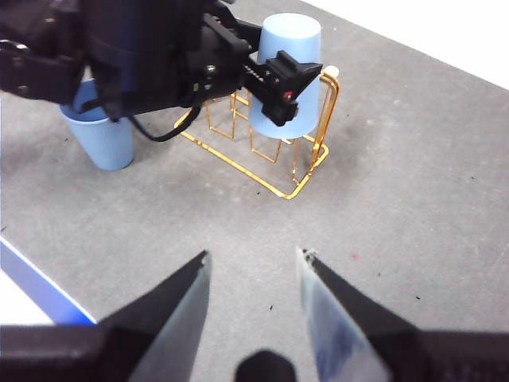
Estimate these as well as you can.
1. In the image from the wrist camera, what shift lines the gripper up on the pale blue ribbed cup seen at column 294, row 33, in cm? A rough figure will do. Leave out the unit. Positive means left and up.
-3, +8
2. Camera distance of the pale blue ribbed cup seen at column 294, row 33, in cm? A rough figure will do. Leave out the unit.
30
